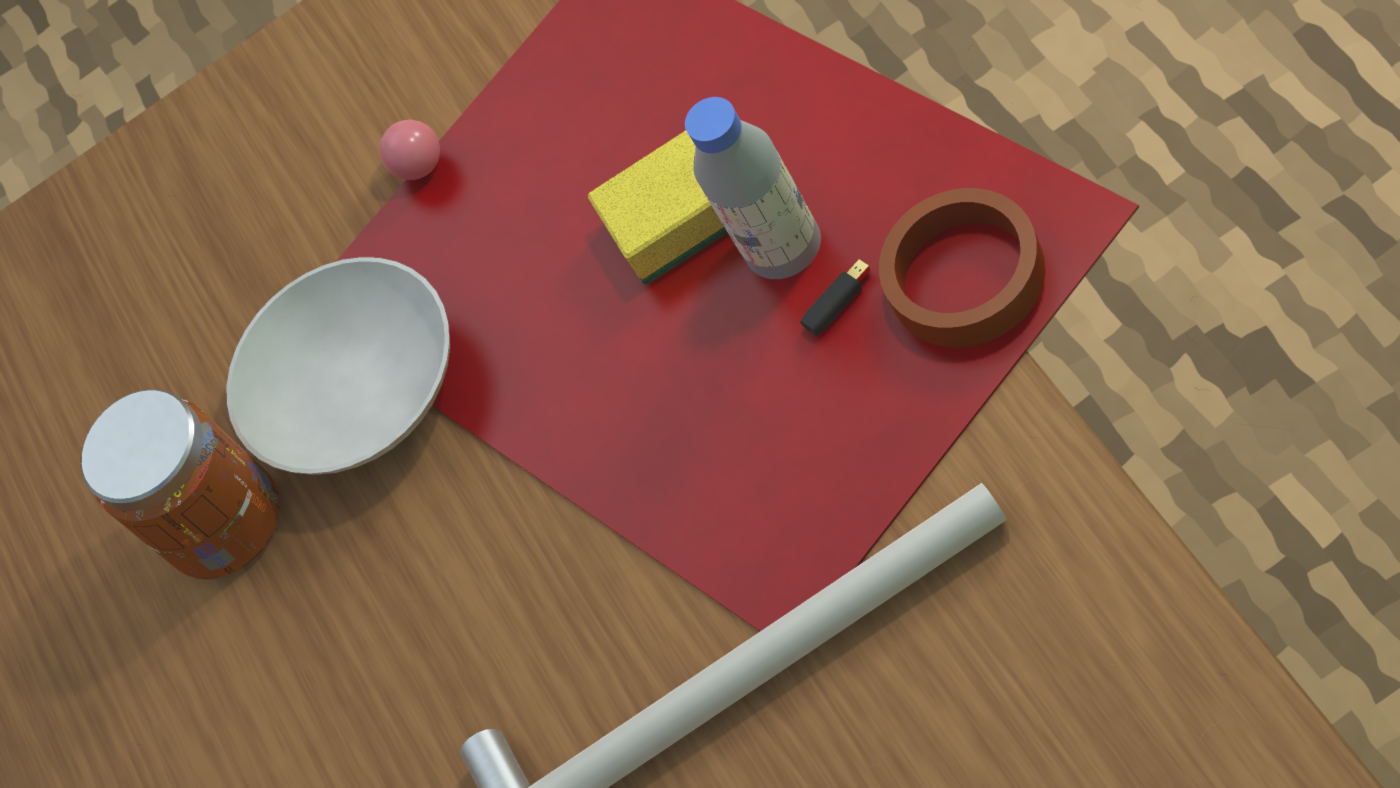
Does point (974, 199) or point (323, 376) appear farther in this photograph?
point (323, 376)

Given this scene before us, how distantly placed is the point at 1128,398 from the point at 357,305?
0.86m

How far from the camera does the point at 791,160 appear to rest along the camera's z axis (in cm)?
158.5

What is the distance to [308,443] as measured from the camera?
1596mm

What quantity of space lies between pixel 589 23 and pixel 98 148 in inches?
14.80

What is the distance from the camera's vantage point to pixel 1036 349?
229.8 centimetres

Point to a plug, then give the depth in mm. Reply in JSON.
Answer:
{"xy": [834, 299], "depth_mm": 1511}

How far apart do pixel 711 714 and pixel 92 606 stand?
442 millimetres

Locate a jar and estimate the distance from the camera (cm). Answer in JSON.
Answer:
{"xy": [180, 483], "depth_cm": 149.6}

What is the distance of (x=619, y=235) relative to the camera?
1556 millimetres

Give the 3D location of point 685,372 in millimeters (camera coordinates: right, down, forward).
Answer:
(-9, -13, 1535)

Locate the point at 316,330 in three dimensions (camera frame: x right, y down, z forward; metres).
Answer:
(-0.249, -0.041, 1.633)

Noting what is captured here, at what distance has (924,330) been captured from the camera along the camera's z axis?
1.48m

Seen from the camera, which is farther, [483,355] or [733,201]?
[483,355]

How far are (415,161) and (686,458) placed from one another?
0.30 m

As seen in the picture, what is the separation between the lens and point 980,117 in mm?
2440

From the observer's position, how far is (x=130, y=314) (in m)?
1.71

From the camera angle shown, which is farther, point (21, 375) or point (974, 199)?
point (21, 375)

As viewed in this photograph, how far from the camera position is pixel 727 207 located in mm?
1478
